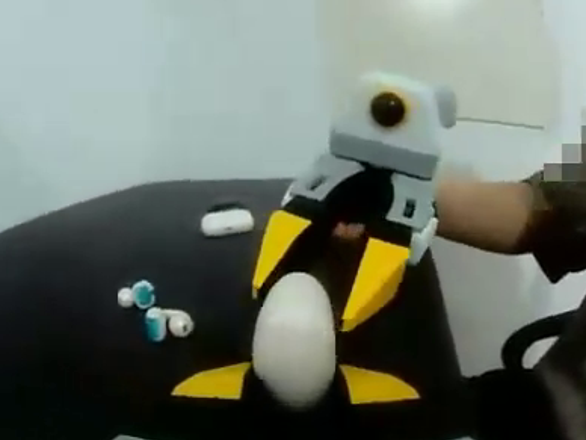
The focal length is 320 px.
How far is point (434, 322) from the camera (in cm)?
17.1
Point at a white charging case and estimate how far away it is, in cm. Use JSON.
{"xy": [295, 342], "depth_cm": 9.6}
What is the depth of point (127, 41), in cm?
69.0
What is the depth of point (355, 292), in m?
0.12
